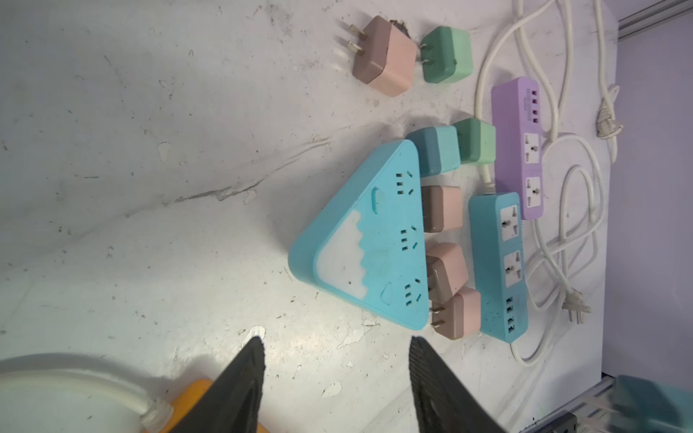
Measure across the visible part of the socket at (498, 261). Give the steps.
True size ≈ 15.4 cm
Endpoints: (493, 194), (505, 341)
Size in the image = √((505 − 493)² + (341 − 194)²) = 147 px
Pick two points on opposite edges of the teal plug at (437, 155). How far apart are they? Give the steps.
True size ≈ 4.1 cm
Endpoints: (429, 127), (442, 172)
Size in the image = √((442 − 429)² + (172 − 127)²) = 47 px
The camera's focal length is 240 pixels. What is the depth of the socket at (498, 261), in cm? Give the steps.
Distance = focal length × true size / size in the image = 240 × 15.4 / 147 = 25.1 cm
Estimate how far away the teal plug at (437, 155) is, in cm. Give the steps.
Distance = focal length × true size / size in the image = 240 × 4.1 / 47 = 20.9 cm
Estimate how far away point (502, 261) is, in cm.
26.9
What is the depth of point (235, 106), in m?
0.168
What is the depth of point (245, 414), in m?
0.078
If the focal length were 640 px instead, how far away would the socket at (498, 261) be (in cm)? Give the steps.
Distance = focal length × true size / size in the image = 640 × 15.4 / 147 = 67.0 cm
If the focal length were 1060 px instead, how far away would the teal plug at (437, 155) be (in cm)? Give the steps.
Distance = focal length × true size / size in the image = 1060 × 4.1 / 47 = 92.5 cm
